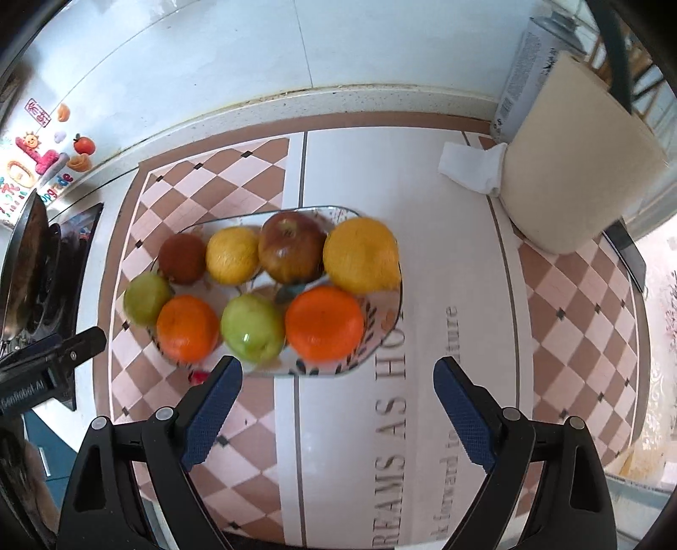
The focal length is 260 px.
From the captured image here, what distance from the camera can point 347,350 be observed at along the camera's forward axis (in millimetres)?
197

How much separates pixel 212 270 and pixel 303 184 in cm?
14.9

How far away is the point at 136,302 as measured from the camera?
0.198 metres

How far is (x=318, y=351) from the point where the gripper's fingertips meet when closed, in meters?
0.066

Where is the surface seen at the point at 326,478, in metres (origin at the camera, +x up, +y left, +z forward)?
(-0.187, 0.010, 0.206)

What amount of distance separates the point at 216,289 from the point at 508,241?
330 millimetres

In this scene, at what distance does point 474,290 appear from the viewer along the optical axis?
0.240 meters

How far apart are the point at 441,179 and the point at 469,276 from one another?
0.123 m

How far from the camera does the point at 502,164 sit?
0.235 meters

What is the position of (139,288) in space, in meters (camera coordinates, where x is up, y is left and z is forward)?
(-0.001, 0.192, 0.201)

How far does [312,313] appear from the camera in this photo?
0.192 meters

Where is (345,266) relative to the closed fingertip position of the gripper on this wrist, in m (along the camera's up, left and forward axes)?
(0.052, -0.005, 0.062)

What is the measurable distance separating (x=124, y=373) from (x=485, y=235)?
0.484 metres

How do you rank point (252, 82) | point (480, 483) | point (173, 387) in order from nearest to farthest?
point (480, 483)
point (173, 387)
point (252, 82)

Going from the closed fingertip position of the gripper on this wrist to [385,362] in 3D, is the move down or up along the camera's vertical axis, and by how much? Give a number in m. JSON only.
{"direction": "down", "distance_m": 0.033}

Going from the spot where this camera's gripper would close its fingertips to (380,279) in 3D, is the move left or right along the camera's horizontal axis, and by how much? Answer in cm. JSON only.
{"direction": "right", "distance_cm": 3.1}

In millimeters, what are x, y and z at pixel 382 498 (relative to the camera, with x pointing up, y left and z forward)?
(-210, -46, 194)

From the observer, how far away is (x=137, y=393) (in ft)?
0.799

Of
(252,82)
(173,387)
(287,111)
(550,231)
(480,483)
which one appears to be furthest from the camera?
(287,111)

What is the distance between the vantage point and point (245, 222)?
10.09 inches

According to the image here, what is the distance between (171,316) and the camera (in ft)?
0.657

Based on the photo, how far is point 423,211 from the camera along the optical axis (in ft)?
0.880

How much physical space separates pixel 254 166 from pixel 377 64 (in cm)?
21.9

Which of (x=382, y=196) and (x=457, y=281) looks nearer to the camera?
(x=457, y=281)

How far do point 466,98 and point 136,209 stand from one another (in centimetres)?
53.9

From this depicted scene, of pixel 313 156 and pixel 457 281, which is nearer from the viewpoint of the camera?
pixel 457 281

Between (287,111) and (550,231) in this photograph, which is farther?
(287,111)
